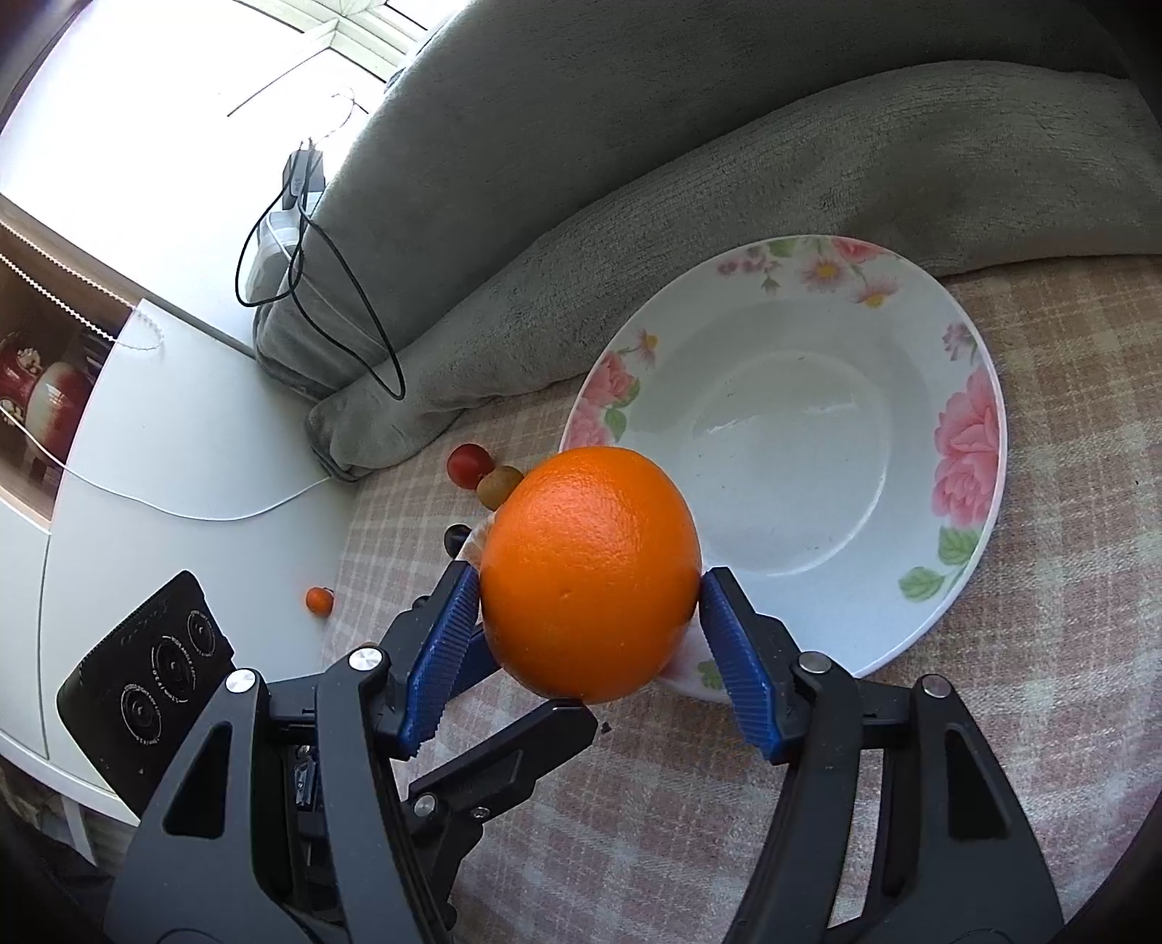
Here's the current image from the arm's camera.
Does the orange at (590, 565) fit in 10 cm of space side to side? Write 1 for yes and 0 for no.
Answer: 1
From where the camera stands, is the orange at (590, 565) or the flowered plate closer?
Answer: the orange
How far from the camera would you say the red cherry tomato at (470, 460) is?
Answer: approx. 29.2 cm
